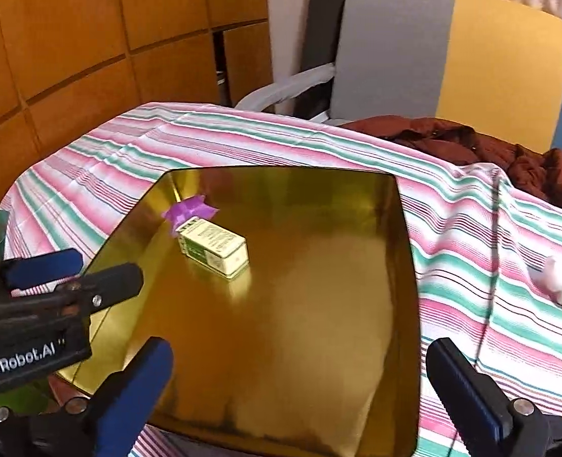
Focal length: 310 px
[request] Is the spot at (104, 35) nearer to the camera than the spot at (340, 13), or the other way round? Use a full sentence.
[reply] Of the spot at (340, 13) and the spot at (104, 35), nearest the camera position is the spot at (104, 35).
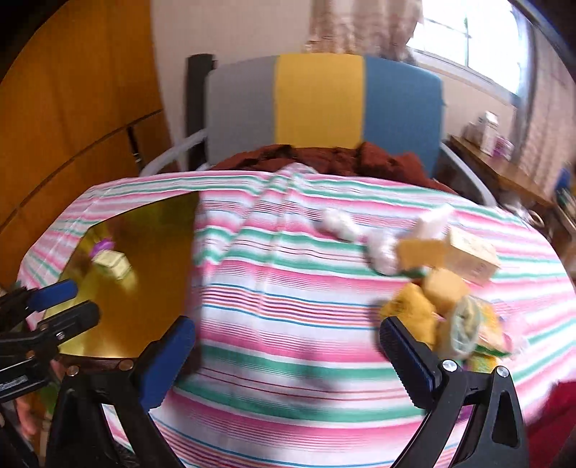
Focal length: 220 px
[request] Is the spot at (230, 210) nearer to the camera than the spot at (142, 142), or the other way round? Use a full sentence.
[reply] Of the spot at (142, 142) and the spot at (230, 210), nearest the camera position is the spot at (230, 210).
